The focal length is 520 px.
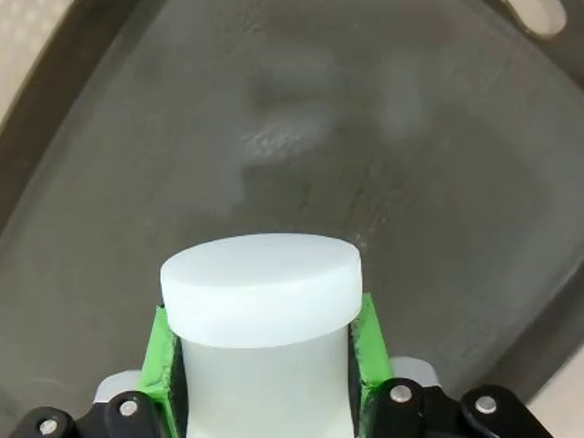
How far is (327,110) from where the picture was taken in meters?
0.237

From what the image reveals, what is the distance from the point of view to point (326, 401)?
0.118 meters

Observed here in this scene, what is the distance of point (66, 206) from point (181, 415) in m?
0.190

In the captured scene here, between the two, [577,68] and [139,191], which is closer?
[577,68]

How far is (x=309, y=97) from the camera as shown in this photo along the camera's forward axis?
23.7 centimetres

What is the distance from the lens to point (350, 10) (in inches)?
8.94

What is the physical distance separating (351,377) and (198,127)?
162 mm

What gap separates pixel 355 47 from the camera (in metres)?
0.230

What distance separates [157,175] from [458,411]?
7.74 inches

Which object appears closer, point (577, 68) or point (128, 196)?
point (577, 68)

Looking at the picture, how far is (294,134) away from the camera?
241 mm

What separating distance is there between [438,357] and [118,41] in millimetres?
230

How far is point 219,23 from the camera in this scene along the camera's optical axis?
23.6 centimetres

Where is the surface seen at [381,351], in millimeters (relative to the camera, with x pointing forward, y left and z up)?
(117, -21, -31)

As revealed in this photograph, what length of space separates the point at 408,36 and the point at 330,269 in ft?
0.493

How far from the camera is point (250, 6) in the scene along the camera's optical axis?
0.763 feet

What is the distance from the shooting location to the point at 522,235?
0.767ft

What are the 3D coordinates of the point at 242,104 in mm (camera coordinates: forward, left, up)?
(242, 24, 55)

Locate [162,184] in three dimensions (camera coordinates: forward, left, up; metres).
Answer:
(0.254, 0.065, 0.018)

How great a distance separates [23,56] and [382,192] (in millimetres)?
210
